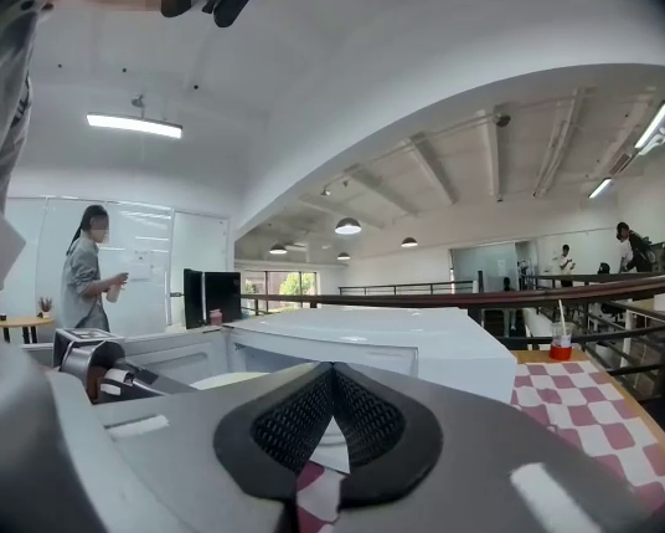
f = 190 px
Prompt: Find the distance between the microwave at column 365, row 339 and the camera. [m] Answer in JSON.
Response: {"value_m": 0.22}

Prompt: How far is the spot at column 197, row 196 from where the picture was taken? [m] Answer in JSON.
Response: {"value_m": 2.77}

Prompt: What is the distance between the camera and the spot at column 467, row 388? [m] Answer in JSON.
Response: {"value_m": 0.13}

